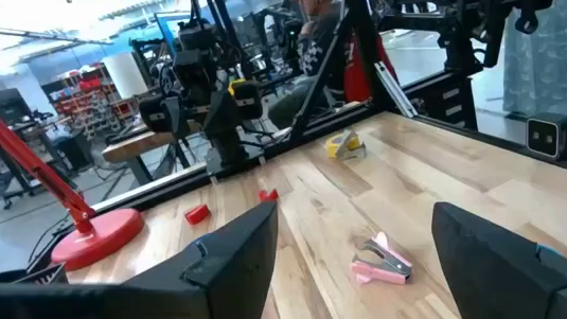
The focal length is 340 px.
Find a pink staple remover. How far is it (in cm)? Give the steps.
Position in the image: (391, 271)
Endpoints: (362, 283), (395, 253)
Size in the image = sqrt((395 - 362)^2 + (283 - 253)^2) = 45 px
True size: about 4.3 cm
Distance from the camera = focal length * true size / size in the image = 340 * 4.3 / 45 = 32.5 cm
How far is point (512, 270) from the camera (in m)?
0.068
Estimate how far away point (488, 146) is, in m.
0.512
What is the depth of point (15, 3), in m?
3.290
